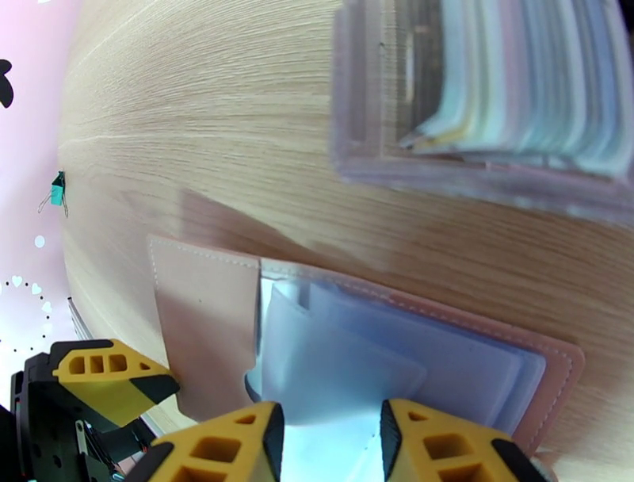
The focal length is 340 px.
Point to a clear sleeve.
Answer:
(340, 365)

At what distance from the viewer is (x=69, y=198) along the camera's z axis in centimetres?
31.3

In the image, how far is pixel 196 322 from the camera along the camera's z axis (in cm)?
12.7

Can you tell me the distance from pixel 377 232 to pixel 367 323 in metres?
0.03

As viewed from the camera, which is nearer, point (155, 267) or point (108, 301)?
point (155, 267)

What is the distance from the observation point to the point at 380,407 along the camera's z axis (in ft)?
0.31

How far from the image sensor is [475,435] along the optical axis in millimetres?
63

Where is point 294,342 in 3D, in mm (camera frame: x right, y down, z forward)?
(-10, 30, 105)

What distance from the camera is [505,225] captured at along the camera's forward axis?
0.230ft

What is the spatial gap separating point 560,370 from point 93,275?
37.4 cm

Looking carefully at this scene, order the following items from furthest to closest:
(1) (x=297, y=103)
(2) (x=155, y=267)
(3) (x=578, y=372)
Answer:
(2) (x=155, y=267)
(1) (x=297, y=103)
(3) (x=578, y=372)

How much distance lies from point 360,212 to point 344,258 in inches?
0.59

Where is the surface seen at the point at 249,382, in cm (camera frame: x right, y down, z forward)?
(-3.1, 5.3, 12.2)

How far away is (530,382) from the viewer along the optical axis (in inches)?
2.75

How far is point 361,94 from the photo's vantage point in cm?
8.3

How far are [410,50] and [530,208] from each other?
0.05m

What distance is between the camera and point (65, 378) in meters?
0.11
